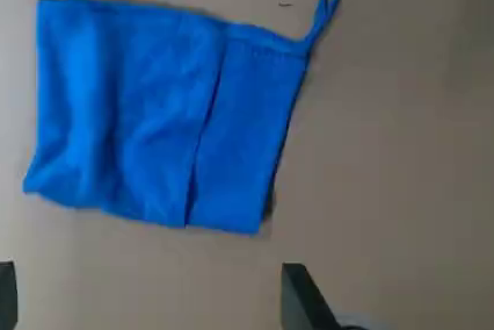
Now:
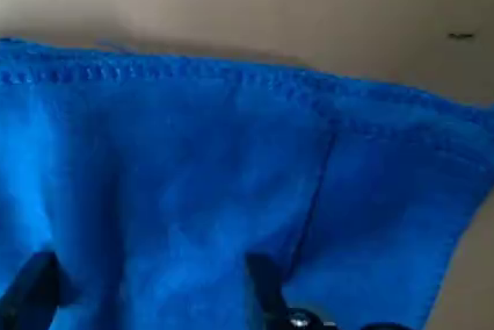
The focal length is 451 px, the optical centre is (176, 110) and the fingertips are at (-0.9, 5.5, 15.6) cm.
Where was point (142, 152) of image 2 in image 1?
[133, 54]
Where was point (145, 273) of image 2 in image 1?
[130, 123]
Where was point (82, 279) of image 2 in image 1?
[98, 122]
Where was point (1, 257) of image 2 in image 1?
[57, 110]
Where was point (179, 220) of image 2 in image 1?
[150, 94]
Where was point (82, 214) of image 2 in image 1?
[103, 84]
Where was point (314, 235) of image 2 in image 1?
[217, 105]
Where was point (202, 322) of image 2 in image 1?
[160, 157]
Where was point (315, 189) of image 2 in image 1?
[217, 77]
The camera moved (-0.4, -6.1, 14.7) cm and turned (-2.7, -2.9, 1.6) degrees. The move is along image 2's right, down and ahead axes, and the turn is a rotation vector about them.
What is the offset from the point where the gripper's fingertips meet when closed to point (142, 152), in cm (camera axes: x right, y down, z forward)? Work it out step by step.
Match in image 1: (133, 54)
Lens distortion: small
Without the rotation = (133, 54) rotated by (2.7, 2.9, -1.6) degrees = (154, 33)
Parallax in y = 33 − 152 = -119 px
Pixels from centre = 33 − 110 = -77 px
Depth = (focal length × move down − pixels from centre × move ahead) ÷ parallax = (451 × (-6.1) − (-77) × 14.7) ÷ (-119) = (-2751.1 − (-1131.9)) ÷ (-119) = -1619.2 ÷ (-119) = 13.6 cm
Right of the camera = (x − centre x) × depth ÷ focal length = (142 − 176) × 13.6 ÷ 451 = -1.0 cm
Down from the camera = (y − centre y) × depth ÷ focal length = (152 − 110) × 13.6 ÷ 451 = 1.3 cm
From the fingertips = (right, down, depth) − fingertips = (-1.0, 1.3, 13.6) − (-0.9, 5.5, 15.6) = (-0.1, -4.2, -2.0) cm
Is that point where the fingertips would close? no
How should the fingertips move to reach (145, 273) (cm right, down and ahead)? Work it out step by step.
Match in image 1: (130, 123)
Lens distortion: small
Without the rotation = (130, 123) rotated by (2.7, 2.9, -1.6) degrees = (153, 103)
Parallax in y = 103 − 273 = -170 px
Pixels from centre = 103 − 110 = -7 px
Depth = (focal length × move down − pixels from centre × move ahead) ÷ parallax = (451 × (-6.1) − (-7) × 14.7) ÷ (-170) = (-2751.1 − (-102.9)) ÷ (-170) = -2648.2 ÷ (-170) = 15.6 cm
Right of the camera = (x − centre x) × depth ÷ focal length = (145 − 176) × 15.6 ÷ 451 = -1.1 cm
Down from the camera = (y − centre y) × depth ÷ focal length = (273 − 110) × 15.6 ÷ 451 = 5.6 cm
From the fingertips = (right, down, depth) − fingertips = (-1.1, 5.6, 15.6) − (-0.9, 5.5, 15.6) = (-0.2, 0.1, 0.0) cm
Is that point where the fingertips would close? yes
